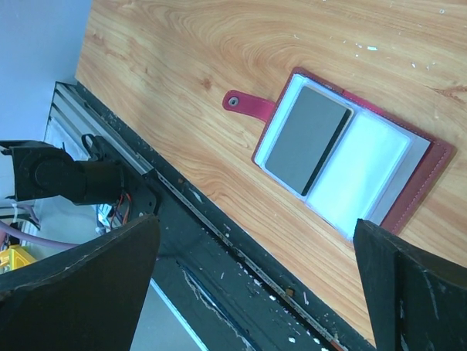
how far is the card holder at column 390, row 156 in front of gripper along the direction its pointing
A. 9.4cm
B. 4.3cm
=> A
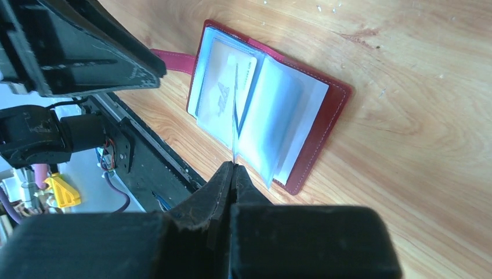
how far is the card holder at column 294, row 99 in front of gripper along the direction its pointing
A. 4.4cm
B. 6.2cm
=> B
